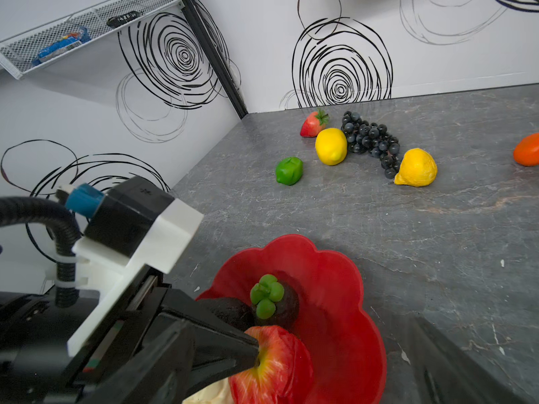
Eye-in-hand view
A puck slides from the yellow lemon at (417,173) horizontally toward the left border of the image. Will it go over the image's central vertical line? Yes.
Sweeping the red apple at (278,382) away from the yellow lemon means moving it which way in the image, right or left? Left.
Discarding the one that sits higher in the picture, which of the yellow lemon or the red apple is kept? The red apple.
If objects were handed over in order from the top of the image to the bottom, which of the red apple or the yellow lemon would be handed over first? The yellow lemon.
